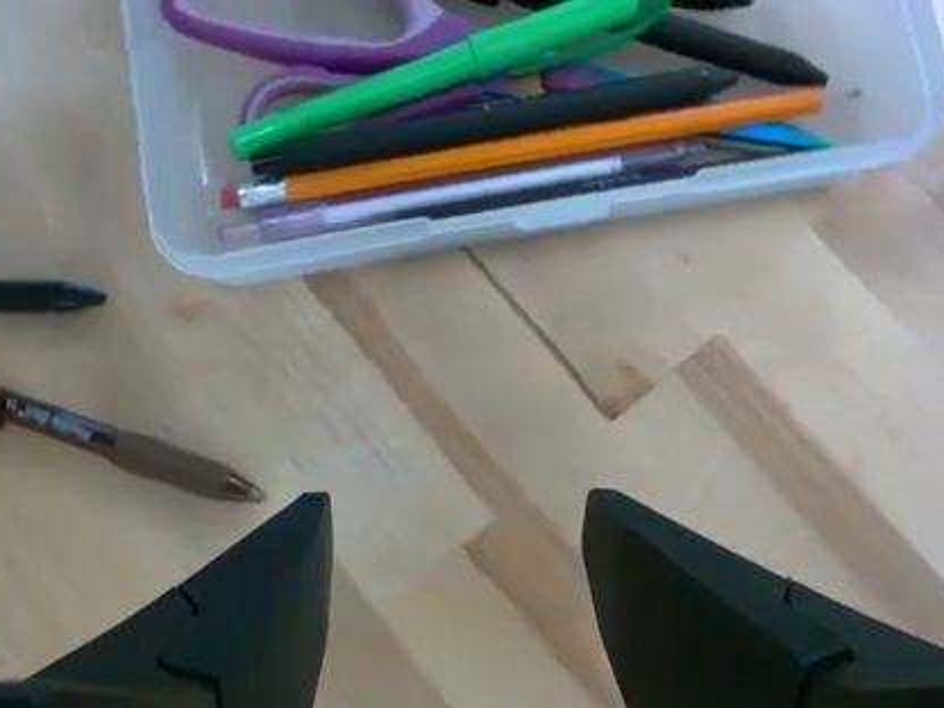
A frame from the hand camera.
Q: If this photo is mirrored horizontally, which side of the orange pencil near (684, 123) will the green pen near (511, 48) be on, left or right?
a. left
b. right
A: b. right
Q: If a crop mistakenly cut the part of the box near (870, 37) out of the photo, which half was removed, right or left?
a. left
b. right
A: b. right
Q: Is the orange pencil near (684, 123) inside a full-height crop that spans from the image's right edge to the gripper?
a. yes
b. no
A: a. yes
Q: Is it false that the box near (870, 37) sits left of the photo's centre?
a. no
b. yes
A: b. yes
